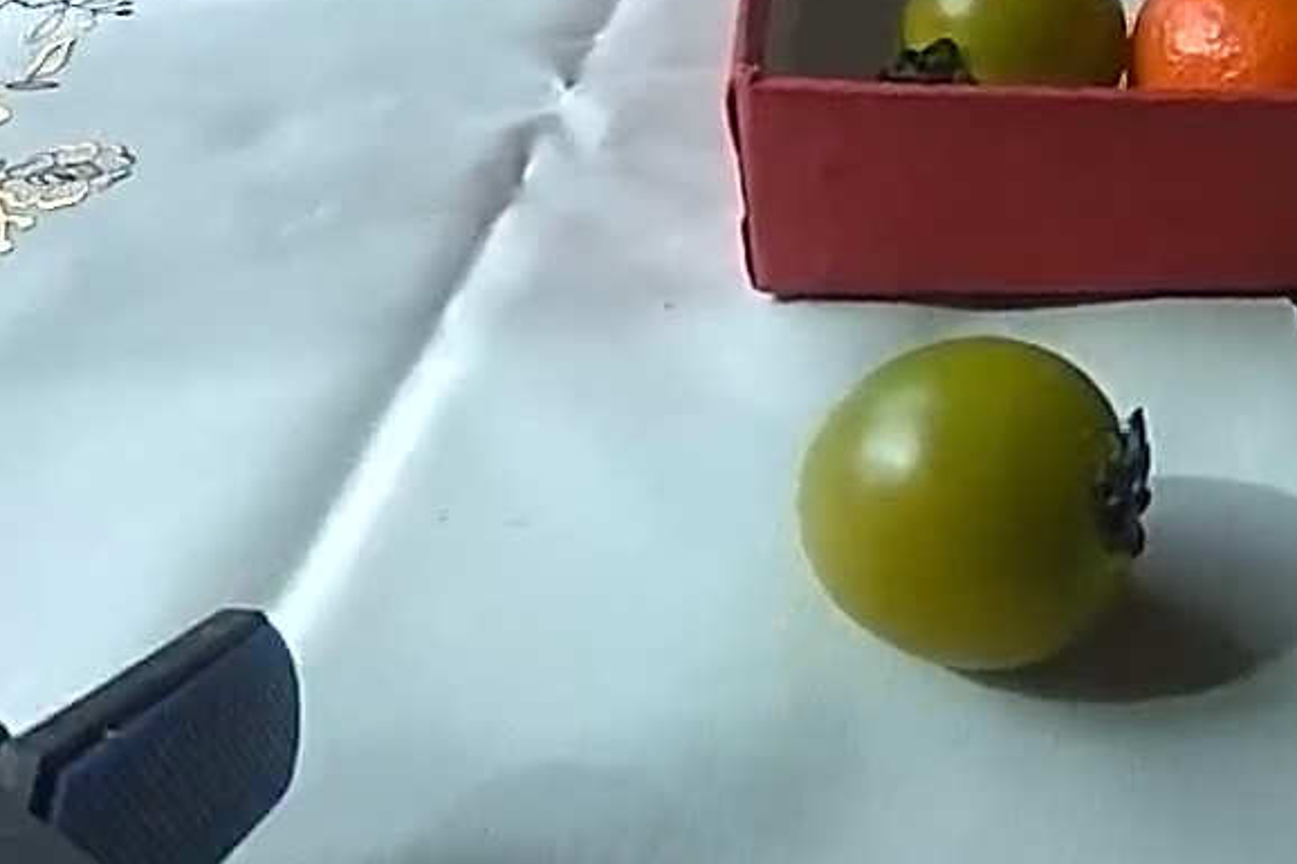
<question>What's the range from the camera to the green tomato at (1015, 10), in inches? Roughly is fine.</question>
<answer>9 inches</answer>
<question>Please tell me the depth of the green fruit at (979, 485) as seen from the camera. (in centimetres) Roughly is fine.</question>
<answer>16 centimetres</answer>
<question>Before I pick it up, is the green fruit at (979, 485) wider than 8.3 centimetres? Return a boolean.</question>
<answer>false</answer>
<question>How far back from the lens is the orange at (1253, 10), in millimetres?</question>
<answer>223 millimetres</answer>
